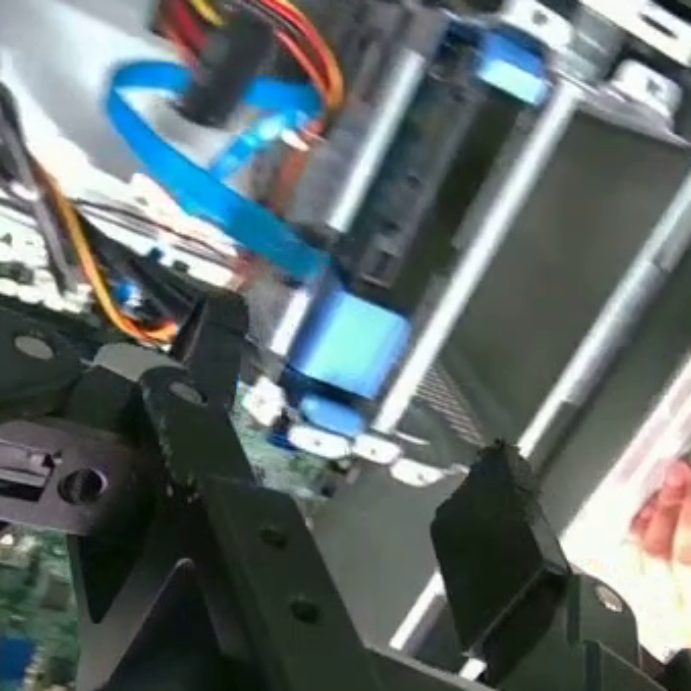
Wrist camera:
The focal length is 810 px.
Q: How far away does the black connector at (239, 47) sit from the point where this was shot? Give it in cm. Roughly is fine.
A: I'd say 16 cm.
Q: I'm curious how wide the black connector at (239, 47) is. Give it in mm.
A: Probably around 12 mm.
